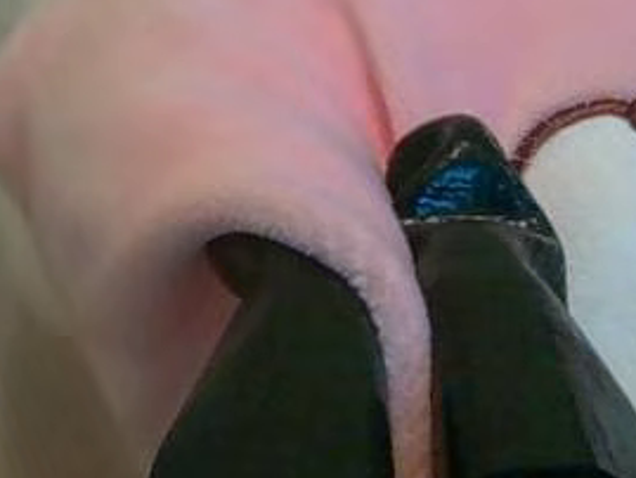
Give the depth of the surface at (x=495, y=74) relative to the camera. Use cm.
12.6cm
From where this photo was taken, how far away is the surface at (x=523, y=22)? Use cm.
13.2cm
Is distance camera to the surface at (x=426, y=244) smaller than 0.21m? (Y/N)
Y
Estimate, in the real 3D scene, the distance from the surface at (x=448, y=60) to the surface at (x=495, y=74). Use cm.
0.7cm
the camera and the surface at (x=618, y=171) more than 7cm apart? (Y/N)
Y
